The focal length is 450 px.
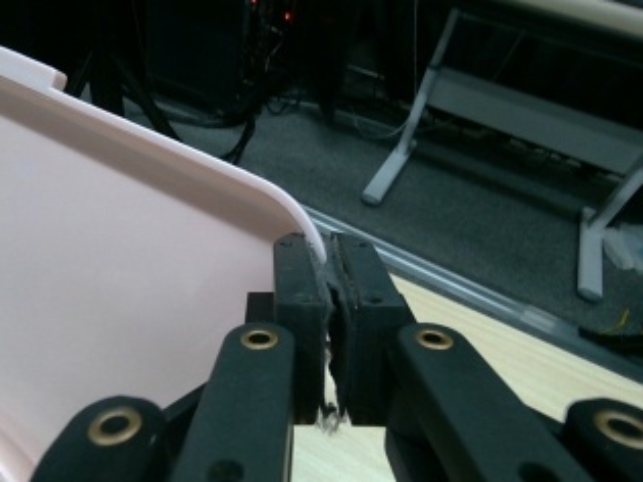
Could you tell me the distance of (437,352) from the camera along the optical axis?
69 millimetres

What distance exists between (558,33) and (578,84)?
863 mm

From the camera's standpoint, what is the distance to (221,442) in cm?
5.0

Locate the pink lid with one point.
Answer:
[54,248]

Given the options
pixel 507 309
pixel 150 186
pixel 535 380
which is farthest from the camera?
pixel 507 309

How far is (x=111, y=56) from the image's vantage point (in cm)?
138.4

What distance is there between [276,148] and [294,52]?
55.9cm

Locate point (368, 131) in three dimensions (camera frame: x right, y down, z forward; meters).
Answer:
(0.204, -0.488, 2.008)

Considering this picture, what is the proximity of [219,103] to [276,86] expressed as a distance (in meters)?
0.34

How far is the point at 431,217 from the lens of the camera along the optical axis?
1.65 metres

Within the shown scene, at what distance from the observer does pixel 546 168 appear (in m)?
2.08

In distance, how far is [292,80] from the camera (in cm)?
207.9

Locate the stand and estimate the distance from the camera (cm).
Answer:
(509, 107), 167.1 cm

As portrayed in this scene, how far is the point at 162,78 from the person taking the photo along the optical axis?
169.0 centimetres

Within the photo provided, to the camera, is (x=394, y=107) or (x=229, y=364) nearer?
(x=229, y=364)

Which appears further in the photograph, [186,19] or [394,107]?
[394,107]

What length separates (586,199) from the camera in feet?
6.40

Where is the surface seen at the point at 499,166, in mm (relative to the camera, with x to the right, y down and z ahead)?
(765, -325, 2005)

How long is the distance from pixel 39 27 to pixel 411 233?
1357 mm
